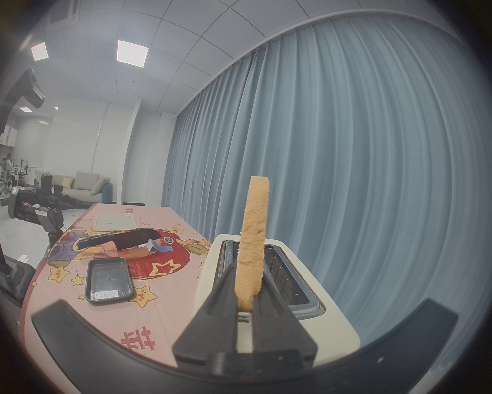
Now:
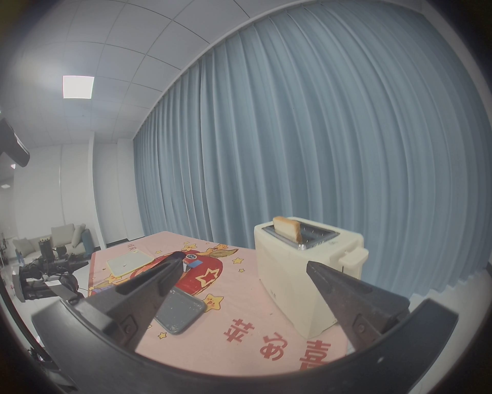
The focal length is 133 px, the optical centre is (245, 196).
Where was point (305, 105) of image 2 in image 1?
[350, 114]
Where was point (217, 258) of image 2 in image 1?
[189, 253]
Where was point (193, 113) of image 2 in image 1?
[234, 102]
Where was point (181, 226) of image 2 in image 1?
[193, 208]
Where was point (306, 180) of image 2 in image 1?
[330, 202]
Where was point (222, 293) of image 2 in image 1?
[160, 292]
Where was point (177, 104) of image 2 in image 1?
[222, 91]
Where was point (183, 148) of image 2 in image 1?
[216, 135]
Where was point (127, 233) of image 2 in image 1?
[146, 199]
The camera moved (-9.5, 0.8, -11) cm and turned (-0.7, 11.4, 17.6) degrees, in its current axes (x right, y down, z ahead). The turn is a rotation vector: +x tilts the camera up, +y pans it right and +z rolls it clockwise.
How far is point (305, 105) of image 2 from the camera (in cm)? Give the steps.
Match in image 1: (350, 114)
Lens distortion: too large to triangulate
Depth ≈ 74.0 cm
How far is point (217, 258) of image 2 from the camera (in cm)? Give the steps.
Match in image 1: (189, 253)
Lens distortion: too large to triangulate
Depth ≈ 49.2 cm
